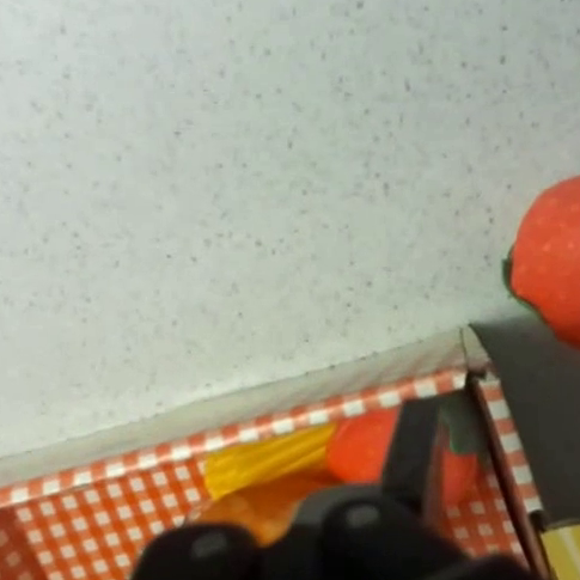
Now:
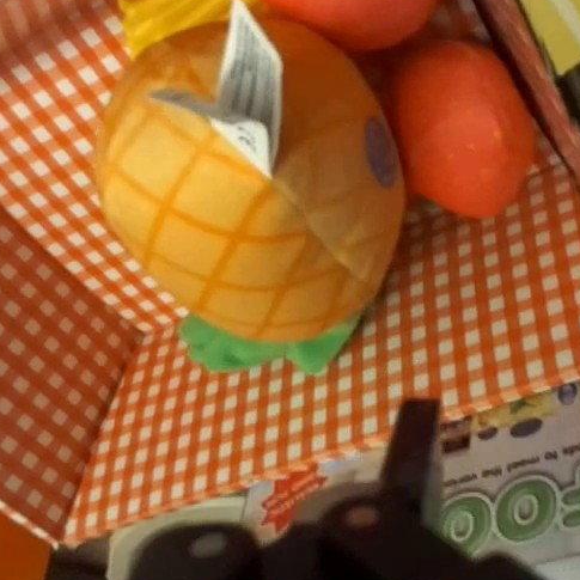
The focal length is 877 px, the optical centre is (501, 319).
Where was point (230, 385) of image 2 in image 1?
out of view
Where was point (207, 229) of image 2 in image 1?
out of view
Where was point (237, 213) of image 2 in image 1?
out of view
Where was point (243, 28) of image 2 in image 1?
hidden
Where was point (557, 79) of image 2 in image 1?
out of view
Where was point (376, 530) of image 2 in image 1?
on the gripper
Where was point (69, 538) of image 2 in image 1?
out of view
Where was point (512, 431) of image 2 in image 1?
out of view
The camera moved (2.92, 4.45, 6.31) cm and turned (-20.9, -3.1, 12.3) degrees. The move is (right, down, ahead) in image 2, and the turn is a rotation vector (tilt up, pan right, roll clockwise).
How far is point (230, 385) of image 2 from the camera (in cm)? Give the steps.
Same point in image 1: out of view, so can't triangulate
Depth ≈ 35.5 cm
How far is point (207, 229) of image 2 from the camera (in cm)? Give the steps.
Same point in image 1: out of view, so can't triangulate
Depth ≈ 23.2 cm
